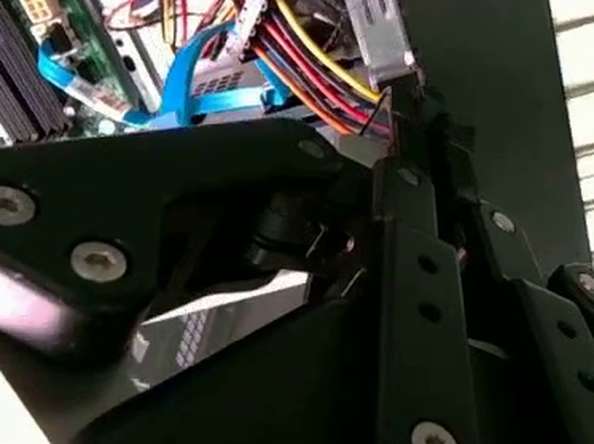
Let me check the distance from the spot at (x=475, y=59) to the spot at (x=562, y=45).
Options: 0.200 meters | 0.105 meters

0.200 meters

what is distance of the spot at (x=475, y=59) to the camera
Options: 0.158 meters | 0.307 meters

0.158 meters

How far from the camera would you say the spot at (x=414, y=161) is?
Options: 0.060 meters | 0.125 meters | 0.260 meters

0.125 meters

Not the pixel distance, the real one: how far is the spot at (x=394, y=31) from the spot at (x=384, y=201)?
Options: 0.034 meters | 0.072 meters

0.072 meters

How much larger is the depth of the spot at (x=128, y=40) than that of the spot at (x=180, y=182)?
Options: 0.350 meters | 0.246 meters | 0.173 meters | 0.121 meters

0.246 meters

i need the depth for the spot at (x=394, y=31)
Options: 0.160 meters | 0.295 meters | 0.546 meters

0.160 meters

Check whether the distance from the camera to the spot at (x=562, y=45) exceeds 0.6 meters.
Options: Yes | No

No

